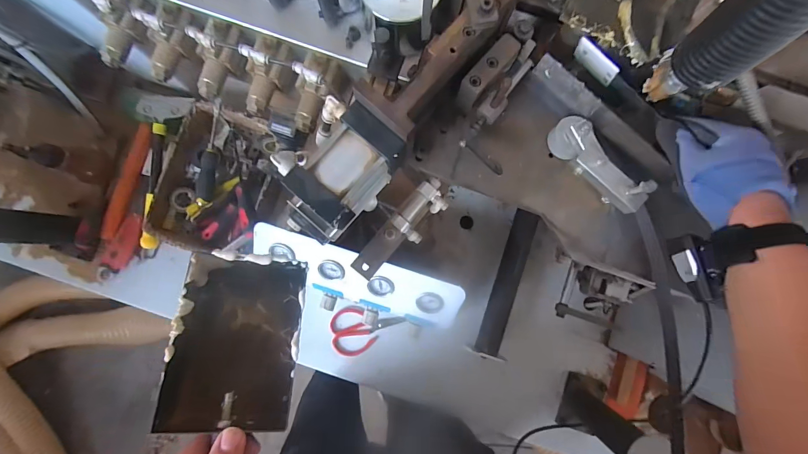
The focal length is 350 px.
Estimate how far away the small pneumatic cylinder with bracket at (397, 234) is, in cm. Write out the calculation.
Opposite edges: (441, 183), (359, 273)
Actual size ≈ 16.7 cm
Apparent size = sqrt((441 - 359)^2 + (273 - 183)^2) = 122 px
Depth = focal length * actual size / apparent size = 350 * 16.7 / 122 = 47.9 cm
